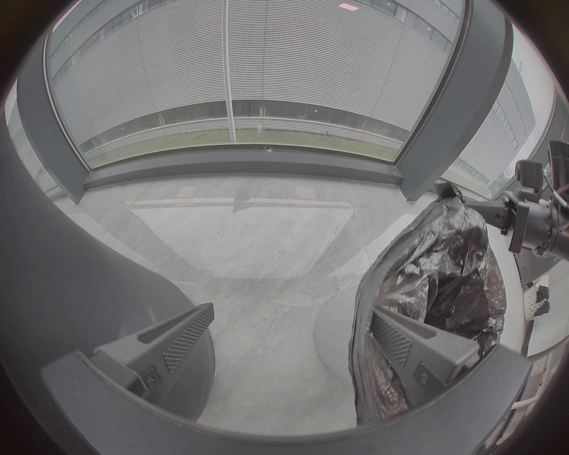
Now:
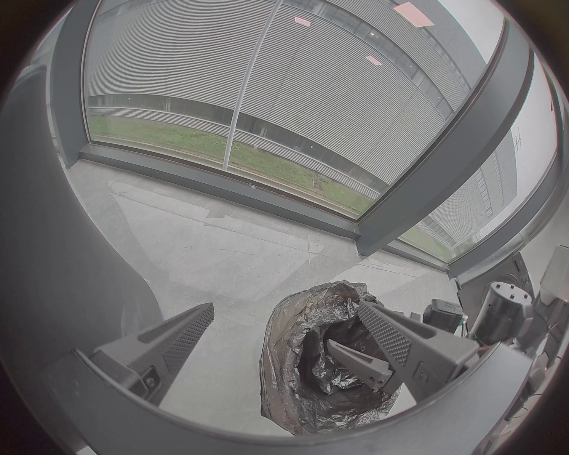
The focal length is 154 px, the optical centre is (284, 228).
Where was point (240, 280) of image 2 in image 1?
[283, 255]
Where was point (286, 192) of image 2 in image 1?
[308, 147]
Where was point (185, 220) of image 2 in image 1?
[205, 206]
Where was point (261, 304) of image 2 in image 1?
[314, 277]
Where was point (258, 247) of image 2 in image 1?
[294, 213]
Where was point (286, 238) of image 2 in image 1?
[323, 197]
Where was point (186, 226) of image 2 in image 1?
[207, 211]
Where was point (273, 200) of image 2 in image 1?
[296, 158]
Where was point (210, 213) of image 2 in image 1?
[230, 191]
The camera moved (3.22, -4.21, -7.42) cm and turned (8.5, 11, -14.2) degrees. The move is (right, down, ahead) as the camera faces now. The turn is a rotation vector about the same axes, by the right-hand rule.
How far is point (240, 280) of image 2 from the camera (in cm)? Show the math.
Match in image 1: (283, 255)
Lens distortion: small
Without the rotation = (283, 255) rotated by (-8.5, -11, 14.2) degrees = (243, 275)
Parallax in y = 275 - 280 = -5 px, too small to triangulate
Estimated depth ~ 40.2 cm
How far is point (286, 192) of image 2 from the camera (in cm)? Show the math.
Match in image 1: (308, 147)
Lens distortion: too large to triangulate
Estimated depth ~ 61.4 cm
